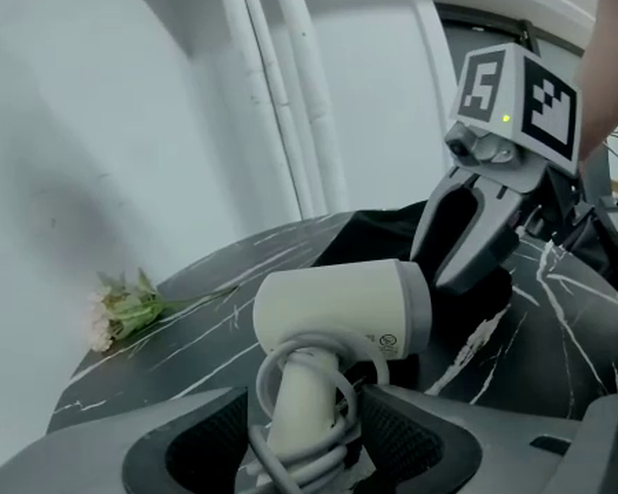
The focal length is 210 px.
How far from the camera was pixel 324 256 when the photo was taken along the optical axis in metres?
0.33

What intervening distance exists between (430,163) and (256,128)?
745mm

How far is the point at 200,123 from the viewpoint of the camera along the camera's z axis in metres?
0.79

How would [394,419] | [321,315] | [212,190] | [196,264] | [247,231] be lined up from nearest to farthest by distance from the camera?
[394,419], [321,315], [196,264], [212,190], [247,231]

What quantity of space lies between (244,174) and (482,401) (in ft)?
3.33

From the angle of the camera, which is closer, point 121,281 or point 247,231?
point 121,281

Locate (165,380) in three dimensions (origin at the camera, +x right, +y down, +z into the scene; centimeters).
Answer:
(-14.8, 13.1, 15.8)

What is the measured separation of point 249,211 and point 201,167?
30.1 centimetres

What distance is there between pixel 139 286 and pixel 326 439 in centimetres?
38.0

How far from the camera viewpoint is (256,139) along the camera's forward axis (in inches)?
29.38

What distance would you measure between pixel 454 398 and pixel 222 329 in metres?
0.23

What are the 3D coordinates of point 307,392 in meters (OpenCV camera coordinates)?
(0.000, 0.065, 0.078)

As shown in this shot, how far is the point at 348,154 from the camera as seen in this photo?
837mm

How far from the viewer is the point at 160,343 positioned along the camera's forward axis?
0.22 m

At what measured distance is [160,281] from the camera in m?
0.44

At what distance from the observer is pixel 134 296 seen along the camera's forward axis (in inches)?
10.98

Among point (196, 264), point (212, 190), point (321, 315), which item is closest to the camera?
point (321, 315)

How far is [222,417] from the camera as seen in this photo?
0.176 ft

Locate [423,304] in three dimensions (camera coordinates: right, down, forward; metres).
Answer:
(0.069, 0.033, 0.113)

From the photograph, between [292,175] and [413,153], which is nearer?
[292,175]

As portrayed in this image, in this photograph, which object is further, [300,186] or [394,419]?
[300,186]

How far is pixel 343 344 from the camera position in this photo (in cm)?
9.5

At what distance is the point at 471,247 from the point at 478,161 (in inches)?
2.92
